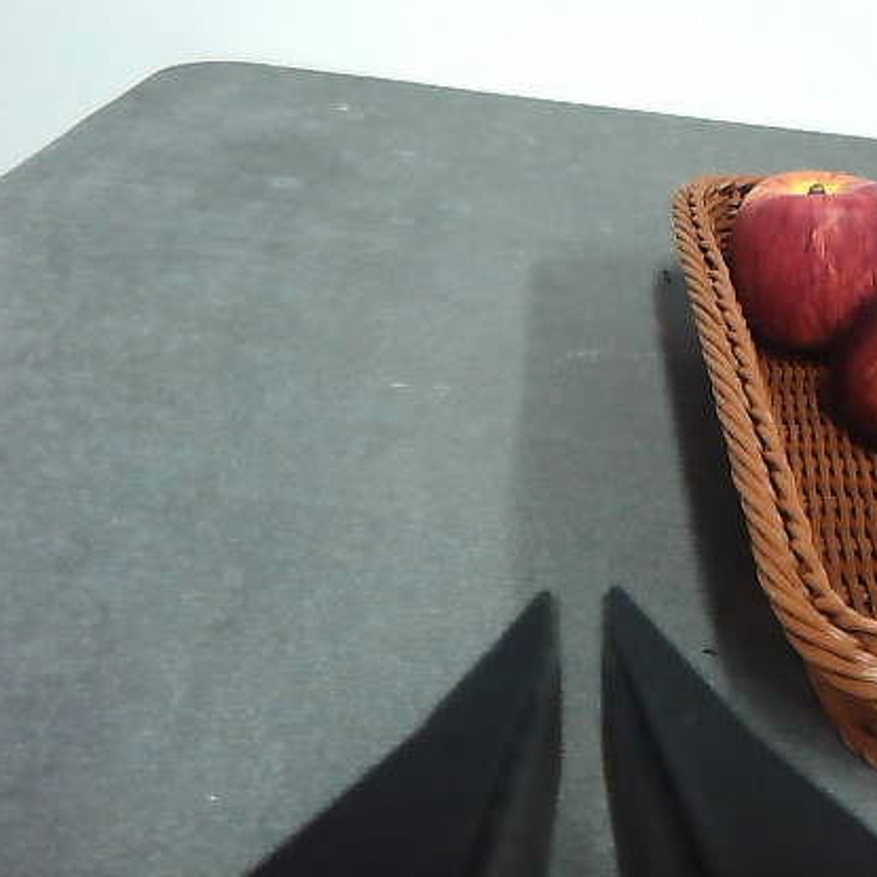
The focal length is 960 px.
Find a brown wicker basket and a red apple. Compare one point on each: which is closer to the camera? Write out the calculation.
Brown wicker basket: at (846, 518), depth: about 31.6 cm
Red apple: at (816, 237), depth: about 36.2 cm
Compare the depths: 31.6 < 36.2
Closer to the camera: brown wicker basket
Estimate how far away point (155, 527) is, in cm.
28.6
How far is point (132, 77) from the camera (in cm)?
68.1
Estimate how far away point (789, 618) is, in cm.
20.9
